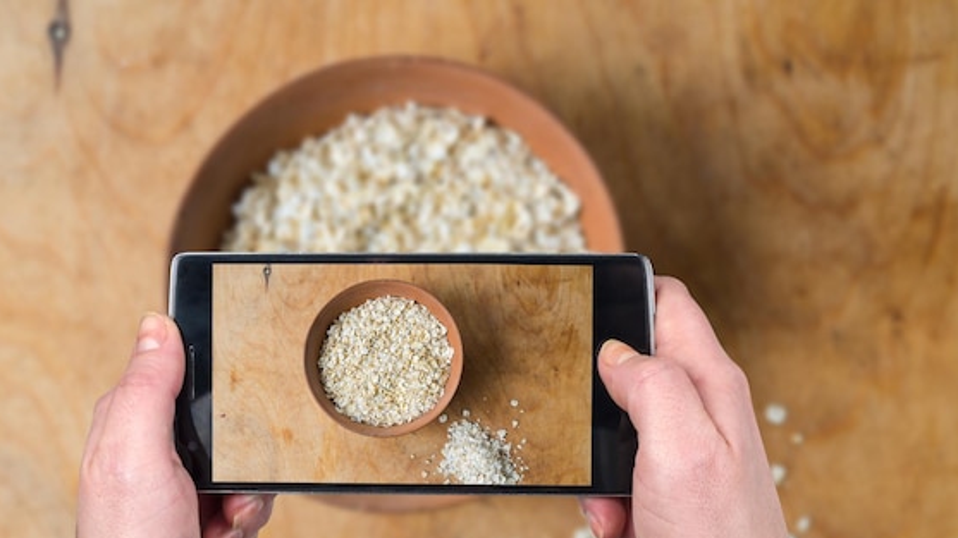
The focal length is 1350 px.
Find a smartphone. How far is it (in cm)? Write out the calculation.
Pixel: (492, 401)
Endpoints: (186, 377), (650, 353)
Size in pixels = sqrt((650 - 186)**2 + (377 - 353)**2) = 465 px
Real size ~ 14.8 cm
Distance = focal length * real size / size in pixels = 1350 * 14.8 / 465 = 43.0 cm
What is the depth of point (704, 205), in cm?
54.7
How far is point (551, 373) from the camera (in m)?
0.434
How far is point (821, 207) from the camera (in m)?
0.550
